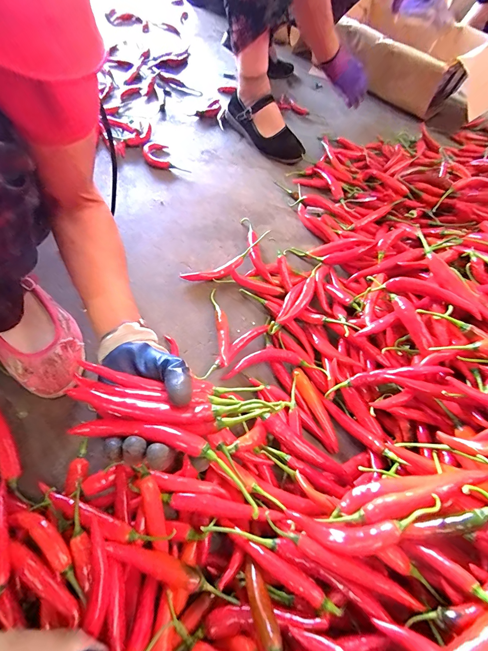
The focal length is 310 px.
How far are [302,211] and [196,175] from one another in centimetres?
24.6

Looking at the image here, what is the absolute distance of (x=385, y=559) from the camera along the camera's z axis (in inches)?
10.33

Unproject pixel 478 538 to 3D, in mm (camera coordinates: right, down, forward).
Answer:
(191, 173, 253)

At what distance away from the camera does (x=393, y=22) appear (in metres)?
1.00

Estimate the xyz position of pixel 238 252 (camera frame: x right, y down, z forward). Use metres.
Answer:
(-0.010, -0.133, 0.571)

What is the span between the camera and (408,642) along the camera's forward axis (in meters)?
0.23

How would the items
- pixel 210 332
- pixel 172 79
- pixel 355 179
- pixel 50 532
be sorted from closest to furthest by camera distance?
pixel 50 532
pixel 210 332
pixel 355 179
pixel 172 79

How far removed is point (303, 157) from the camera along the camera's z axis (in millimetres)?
740

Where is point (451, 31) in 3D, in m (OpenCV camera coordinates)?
(0.632, -0.896, 0.948)

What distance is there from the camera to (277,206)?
26.19 inches

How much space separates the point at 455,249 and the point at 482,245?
3.8 centimetres

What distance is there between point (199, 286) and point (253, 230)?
17.4 centimetres

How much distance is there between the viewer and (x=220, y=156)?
74.6 cm

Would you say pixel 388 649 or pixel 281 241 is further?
pixel 281 241

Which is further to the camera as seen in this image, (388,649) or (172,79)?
(172,79)

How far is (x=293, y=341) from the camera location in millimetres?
472

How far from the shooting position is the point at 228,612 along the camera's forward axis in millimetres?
279

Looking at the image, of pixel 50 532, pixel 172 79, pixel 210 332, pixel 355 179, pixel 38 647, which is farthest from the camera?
pixel 172 79

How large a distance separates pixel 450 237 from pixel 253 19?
0.53m

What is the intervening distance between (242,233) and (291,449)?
15.99 inches

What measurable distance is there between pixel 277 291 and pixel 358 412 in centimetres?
22.5

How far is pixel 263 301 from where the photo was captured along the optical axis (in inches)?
19.87

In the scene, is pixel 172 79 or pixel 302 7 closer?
pixel 302 7
